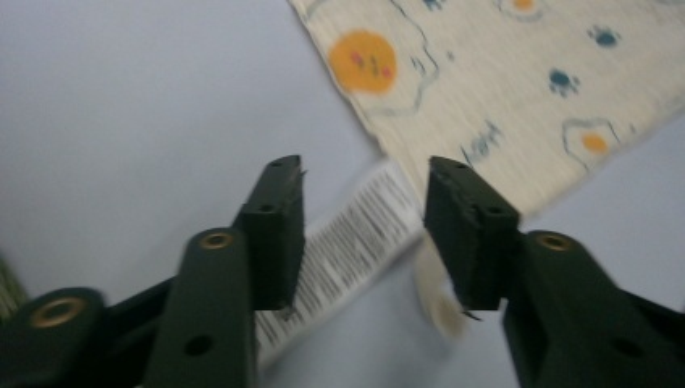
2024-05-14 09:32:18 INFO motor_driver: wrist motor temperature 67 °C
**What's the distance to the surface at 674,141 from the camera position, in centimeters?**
16.9

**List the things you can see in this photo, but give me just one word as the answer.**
Cloth

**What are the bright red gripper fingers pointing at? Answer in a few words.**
The gripper fingers are black, not red.

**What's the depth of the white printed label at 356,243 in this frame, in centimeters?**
13.1

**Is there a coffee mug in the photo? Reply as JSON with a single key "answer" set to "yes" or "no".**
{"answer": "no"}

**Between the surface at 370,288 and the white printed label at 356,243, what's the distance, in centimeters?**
1.7

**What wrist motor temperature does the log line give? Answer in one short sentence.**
The log gives a wrist motor temperature of 67 °C.

